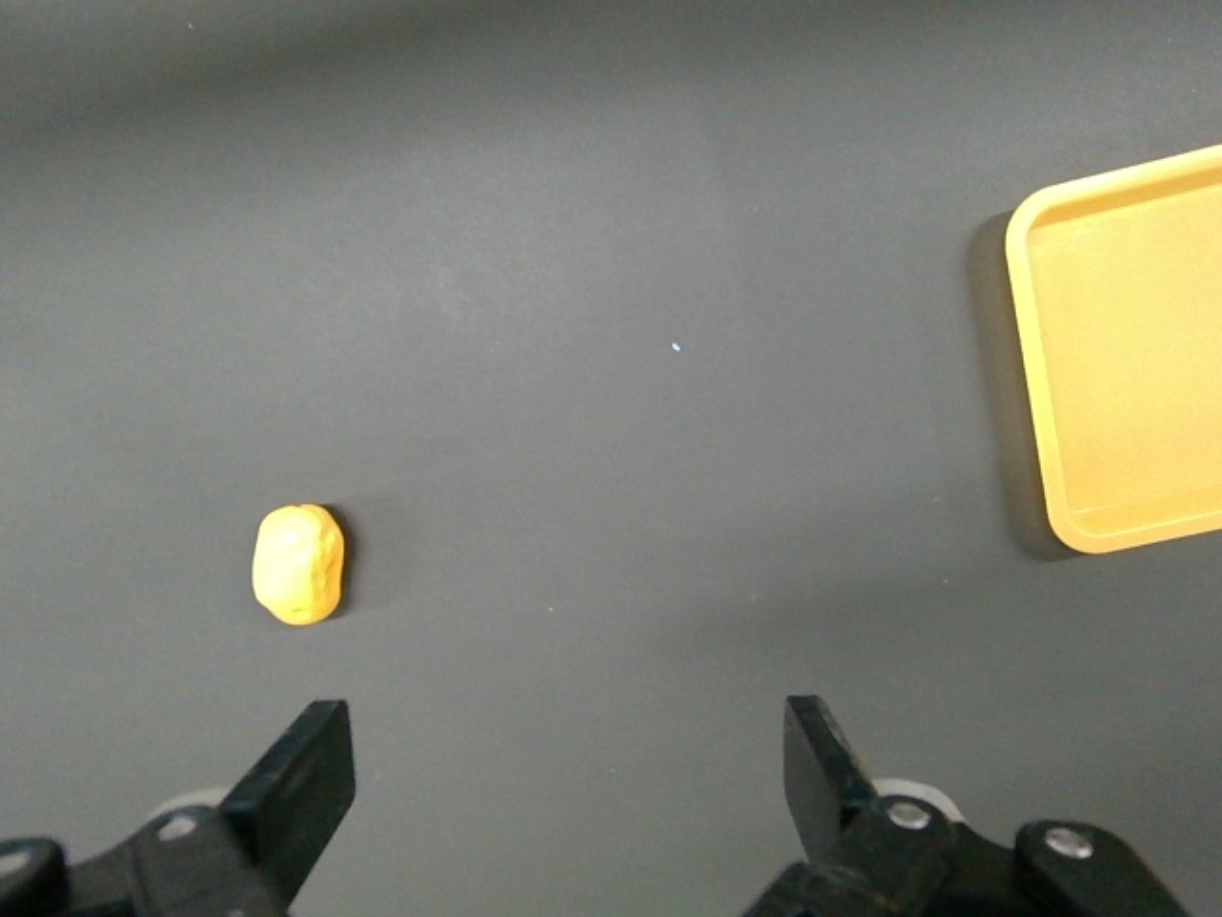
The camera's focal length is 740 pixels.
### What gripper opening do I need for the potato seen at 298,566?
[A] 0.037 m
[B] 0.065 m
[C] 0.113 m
B

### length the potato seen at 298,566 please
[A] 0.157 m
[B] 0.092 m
B

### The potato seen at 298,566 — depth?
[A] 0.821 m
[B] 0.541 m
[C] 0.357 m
B

